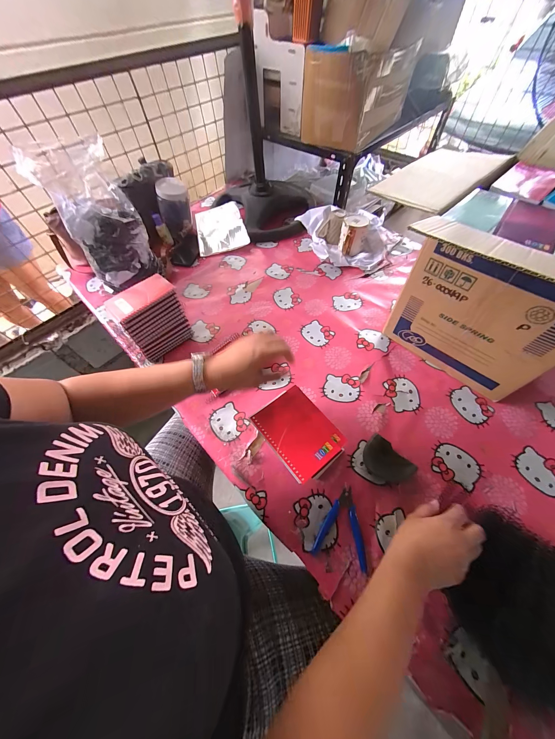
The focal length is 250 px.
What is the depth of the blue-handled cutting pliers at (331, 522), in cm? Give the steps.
Opposite edges: (345, 488), (366, 574)
True size parallel to the image plane ~ 15.0 cm
Apparent size = sqrt((366 - 345)**2 + (574 - 488)**2) = 89 px
Distance from the camera = focal length * true size / apparent size = 250 * 15.0 / 89 = 42.1 cm
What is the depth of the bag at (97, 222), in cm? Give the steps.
Opposite edges: (53, 143), (126, 287)
True size parallel to the image plane ~ 40.6 cm
Apparent size = sqrt((126 - 53)**2 + (287 - 143)**2) = 161 px
Distance from the camera = focal length * true size / apparent size = 250 * 40.6 / 161 = 63.0 cm
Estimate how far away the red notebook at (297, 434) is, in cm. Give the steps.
Opposite edges: (273, 400), (326, 467)
True size parallel to the image plane ~ 14.2 cm
Apparent size = sqrt((326 - 273)**2 + (467 - 400)**2) = 85 px
Distance from the camera = focal length * true size / apparent size = 250 * 14.2 / 85 = 41.8 cm
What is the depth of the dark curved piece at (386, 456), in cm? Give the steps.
Opposite edges: (367, 441), (409, 479)
True size parallel to the image plane ~ 10.7 cm
Apparent size = sqrt((409 - 367)**2 + (479 - 441)**2) = 57 px
Distance from the camera = focal length * true size / apparent size = 250 * 10.7 / 57 = 46.9 cm
